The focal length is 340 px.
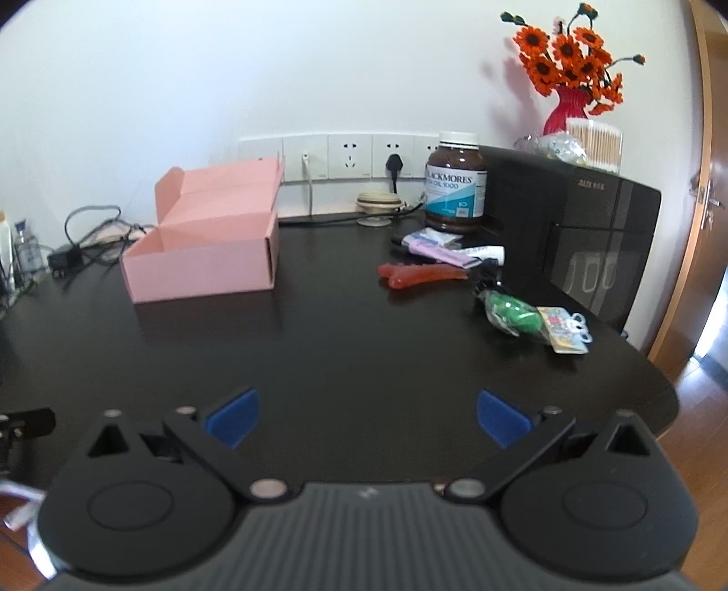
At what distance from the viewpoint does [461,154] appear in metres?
0.466

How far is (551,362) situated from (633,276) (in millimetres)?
469

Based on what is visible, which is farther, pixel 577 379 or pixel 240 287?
pixel 240 287

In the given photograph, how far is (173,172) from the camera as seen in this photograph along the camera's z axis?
16.77 inches

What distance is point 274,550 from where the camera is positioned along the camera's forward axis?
40mm

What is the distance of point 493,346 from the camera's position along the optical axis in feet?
0.868

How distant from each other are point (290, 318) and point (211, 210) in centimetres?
23.8

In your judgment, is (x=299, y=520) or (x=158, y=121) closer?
(x=299, y=520)

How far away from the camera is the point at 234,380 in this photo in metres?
0.223

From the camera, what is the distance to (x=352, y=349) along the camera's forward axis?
0.260m

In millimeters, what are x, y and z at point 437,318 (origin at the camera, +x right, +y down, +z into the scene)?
(64, 8, 301)

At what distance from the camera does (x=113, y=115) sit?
0.438 meters

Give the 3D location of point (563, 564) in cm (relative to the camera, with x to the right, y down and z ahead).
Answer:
(2.9, 3.8, 3.3)

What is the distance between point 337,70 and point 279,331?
52.2 centimetres

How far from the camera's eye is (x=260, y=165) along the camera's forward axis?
49.2cm

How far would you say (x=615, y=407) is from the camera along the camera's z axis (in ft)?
0.633

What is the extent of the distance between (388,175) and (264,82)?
30.6 cm

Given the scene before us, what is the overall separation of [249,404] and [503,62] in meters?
0.801

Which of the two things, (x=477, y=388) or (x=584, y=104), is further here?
(x=584, y=104)

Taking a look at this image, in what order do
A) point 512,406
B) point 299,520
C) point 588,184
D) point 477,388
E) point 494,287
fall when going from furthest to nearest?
point 588,184
point 494,287
point 477,388
point 512,406
point 299,520

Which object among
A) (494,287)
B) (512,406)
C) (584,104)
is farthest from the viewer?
(584,104)

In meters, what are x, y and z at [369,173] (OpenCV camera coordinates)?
(0.006, -0.266, 0.619)

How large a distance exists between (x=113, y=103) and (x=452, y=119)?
2.293 ft
